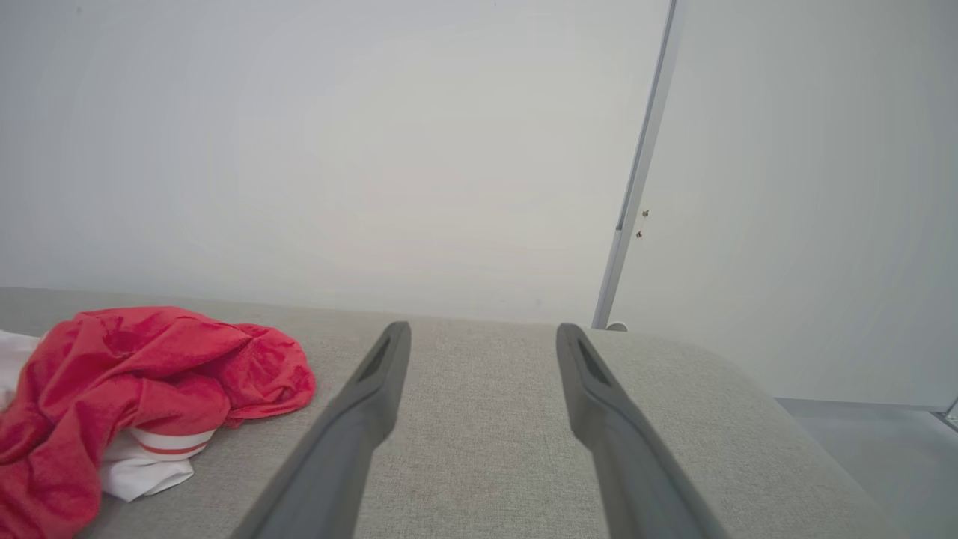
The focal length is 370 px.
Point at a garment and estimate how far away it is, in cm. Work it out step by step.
Pixel: (141, 374)
Opposite edges: (78, 313), (160, 460)
Size in pixels = √((160 - 78)² + (460 - 313)²) = 168 px
True size ≈ 10.8 cm
Depth = focal length · true size / size in pixels = 370 · 10.8 / 168 = 23.8 cm
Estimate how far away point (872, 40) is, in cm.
58.3
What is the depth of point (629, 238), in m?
0.683
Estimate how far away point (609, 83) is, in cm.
54.8
